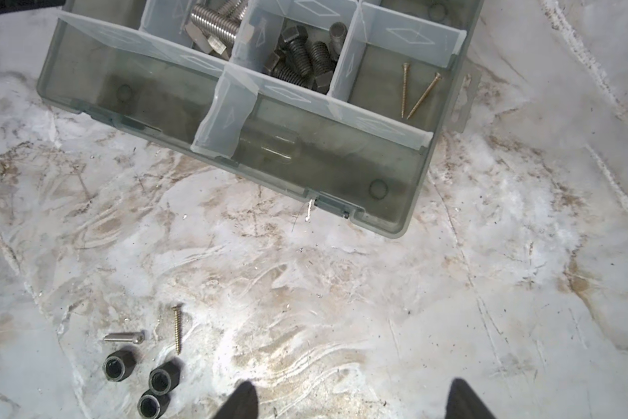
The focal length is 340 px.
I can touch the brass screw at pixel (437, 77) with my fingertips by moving 7.0cm right, 5.5cm up and 21.5cm forward.
